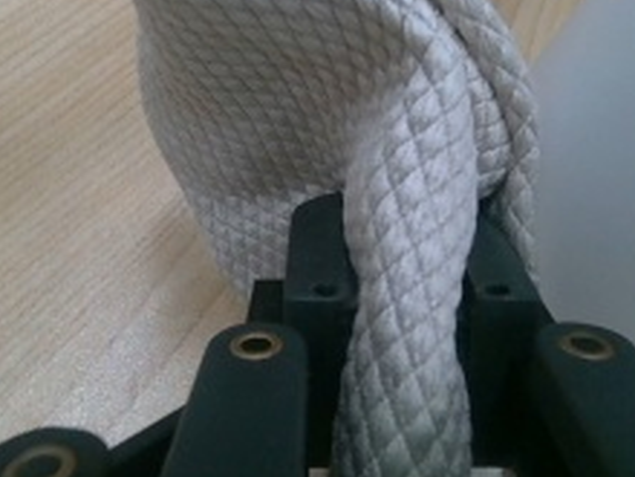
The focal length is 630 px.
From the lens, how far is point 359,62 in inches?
3.30

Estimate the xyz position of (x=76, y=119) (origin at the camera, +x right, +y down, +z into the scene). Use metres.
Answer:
(-0.058, -0.029, 0.149)

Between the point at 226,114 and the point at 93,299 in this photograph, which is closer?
the point at 226,114

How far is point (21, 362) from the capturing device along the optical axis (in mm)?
125

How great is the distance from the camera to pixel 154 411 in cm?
12.7

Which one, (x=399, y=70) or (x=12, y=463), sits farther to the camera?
(x=399, y=70)

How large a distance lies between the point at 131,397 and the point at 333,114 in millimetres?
73

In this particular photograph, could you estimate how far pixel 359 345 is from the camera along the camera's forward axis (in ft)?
0.246

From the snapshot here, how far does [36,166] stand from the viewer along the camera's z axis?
0.466 ft

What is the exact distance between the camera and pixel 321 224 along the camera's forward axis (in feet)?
0.300

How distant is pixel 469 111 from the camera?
8.2cm

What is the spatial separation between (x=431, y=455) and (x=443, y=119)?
40 millimetres

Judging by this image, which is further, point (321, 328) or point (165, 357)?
point (165, 357)

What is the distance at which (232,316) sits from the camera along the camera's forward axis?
13.7 centimetres

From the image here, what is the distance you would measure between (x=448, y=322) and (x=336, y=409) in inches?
0.68

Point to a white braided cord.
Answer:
(344, 82)

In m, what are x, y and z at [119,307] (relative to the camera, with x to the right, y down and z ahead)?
(-0.042, 0.015, 0.133)

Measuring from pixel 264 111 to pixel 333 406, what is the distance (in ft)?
0.144
